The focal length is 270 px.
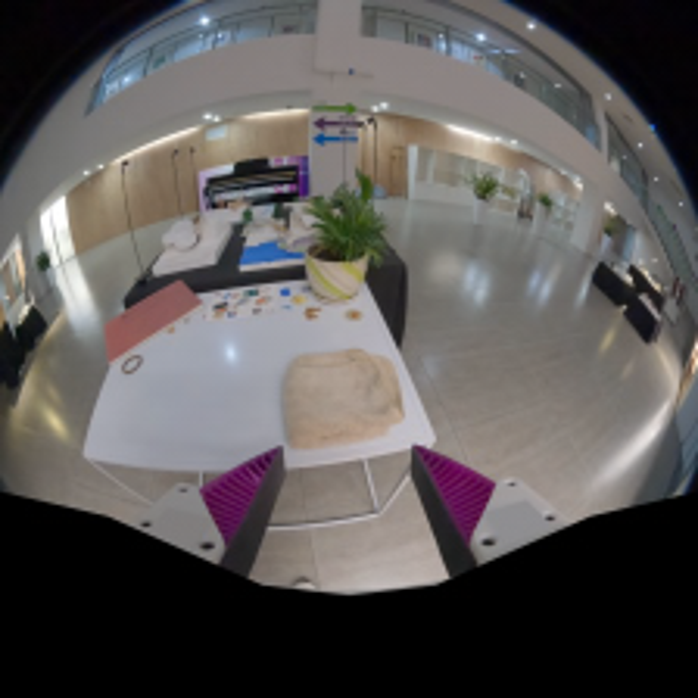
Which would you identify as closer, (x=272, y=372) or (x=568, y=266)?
(x=272, y=372)

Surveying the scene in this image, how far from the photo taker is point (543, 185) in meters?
5.195

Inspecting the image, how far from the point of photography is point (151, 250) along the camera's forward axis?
3.264 m

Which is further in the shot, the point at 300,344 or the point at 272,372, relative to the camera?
the point at 300,344

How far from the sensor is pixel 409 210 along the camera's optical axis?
15.450 feet

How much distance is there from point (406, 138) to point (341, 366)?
6.066m

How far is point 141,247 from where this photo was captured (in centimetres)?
344.4

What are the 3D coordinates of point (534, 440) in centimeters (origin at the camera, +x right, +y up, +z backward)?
(113.3, -56.9, -131.1)

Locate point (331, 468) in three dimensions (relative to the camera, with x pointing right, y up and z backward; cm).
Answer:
(-8.4, -57.6, -121.3)

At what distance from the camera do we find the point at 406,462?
4.108ft

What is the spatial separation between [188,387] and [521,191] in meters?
8.010

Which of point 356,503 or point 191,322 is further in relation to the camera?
point 356,503

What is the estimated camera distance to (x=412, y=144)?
14.889ft

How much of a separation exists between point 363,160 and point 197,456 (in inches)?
234.39

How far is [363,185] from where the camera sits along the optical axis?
63.2 cm

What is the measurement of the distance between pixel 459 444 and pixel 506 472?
33.0cm

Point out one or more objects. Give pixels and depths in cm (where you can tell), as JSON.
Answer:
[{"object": "beige towel", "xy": [347, 394], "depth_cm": 52.4}, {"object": "white table", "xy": [194, 397], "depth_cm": 52.1}, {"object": "small dark ring", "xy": [132, 366]}, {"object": "glossy open floor", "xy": [515, 328], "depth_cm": 212.1}, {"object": "pink folder", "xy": [148, 319], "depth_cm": 70.4}, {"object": "potted plant", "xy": [341, 241], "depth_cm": 65.6}]

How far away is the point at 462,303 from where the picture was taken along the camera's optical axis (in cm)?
234.4
